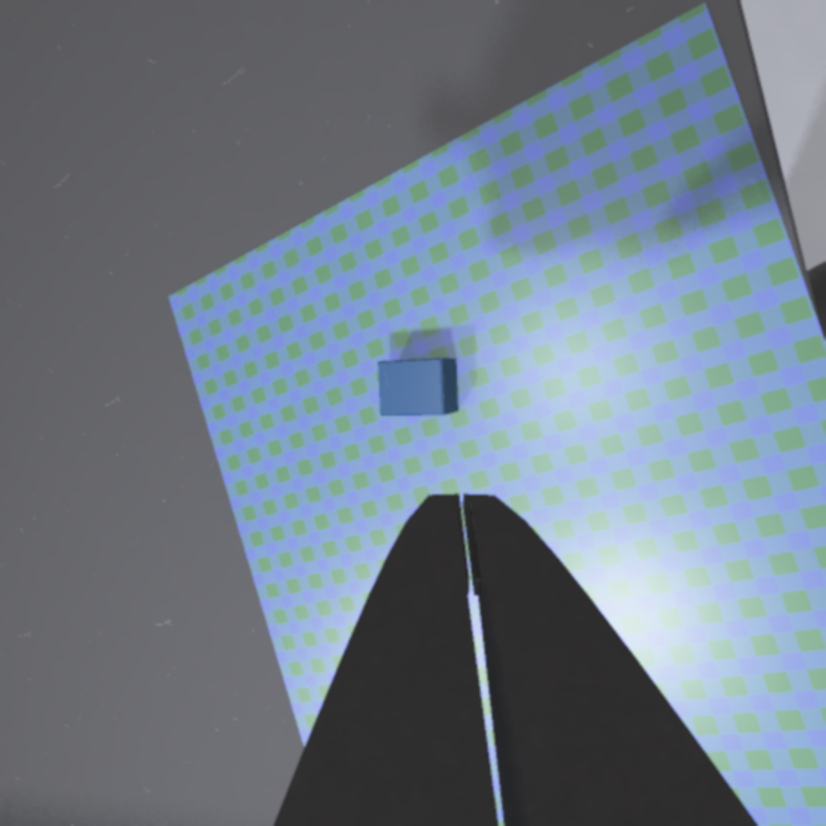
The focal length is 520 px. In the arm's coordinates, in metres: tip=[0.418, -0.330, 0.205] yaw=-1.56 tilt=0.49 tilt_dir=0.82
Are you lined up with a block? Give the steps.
Block: at (418, 387)
Spot straight below the gripper: (538, 437)
Error right in the image ≈ -0.054 m
Error up in the image ≈ 0.025 m
Image right, in the arm's axes = (cos(yaw), sin(yaw)) = (cos(-1.56), sin(-1.56)) = (0.011, -1.000)
Image up, in the arm's axes = (-sin(yaw), cos(yaw)) = (1.000, 0.011)
Move = error right × image right + error up × image up = -0.054 × (0.011, -1.000) + 0.025 × (1.000, 0.011) = (0.024, 0.054) m
Target = tip + move = (0.418, -0.330) + (0.024, 0.054) = (0.442, -0.276) m
Distance to move = √(0.024² + 0.054²) = 0.059 m
Lined up (within 0.02 m)? 0.059 ≥ 0.02, so no
